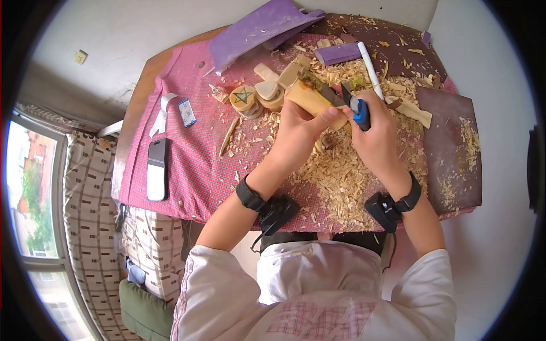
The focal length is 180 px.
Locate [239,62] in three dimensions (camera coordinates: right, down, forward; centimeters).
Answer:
(-8.9, -26.4, 36.9)

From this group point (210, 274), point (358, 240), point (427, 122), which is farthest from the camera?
point (358, 240)

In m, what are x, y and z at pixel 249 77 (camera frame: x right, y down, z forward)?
(-0.056, -0.206, 0.352)

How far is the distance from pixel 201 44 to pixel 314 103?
0.475 m

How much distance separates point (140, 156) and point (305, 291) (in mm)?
546

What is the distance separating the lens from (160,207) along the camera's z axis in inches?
13.62

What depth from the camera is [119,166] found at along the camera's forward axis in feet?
1.354

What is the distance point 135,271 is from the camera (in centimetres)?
73.1

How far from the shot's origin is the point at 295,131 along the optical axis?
0.211 m

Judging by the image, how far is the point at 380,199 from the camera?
23.3 centimetres

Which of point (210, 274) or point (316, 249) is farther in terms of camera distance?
point (316, 249)

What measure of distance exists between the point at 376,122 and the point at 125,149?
2.156ft

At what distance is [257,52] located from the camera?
14.15 inches

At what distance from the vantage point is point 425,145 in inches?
9.96

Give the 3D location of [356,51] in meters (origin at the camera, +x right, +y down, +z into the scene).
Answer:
(0.179, -0.260, 0.291)

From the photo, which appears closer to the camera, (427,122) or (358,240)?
(427,122)

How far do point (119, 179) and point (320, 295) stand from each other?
24.99 inches

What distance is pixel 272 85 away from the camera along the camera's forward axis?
287 millimetres

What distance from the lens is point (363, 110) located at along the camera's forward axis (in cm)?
17.7

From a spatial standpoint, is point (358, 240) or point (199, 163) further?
point (358, 240)

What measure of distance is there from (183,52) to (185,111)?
0.910ft

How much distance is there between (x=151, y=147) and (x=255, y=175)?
0.326 metres

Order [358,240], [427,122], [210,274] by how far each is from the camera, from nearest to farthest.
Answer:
[210,274], [427,122], [358,240]
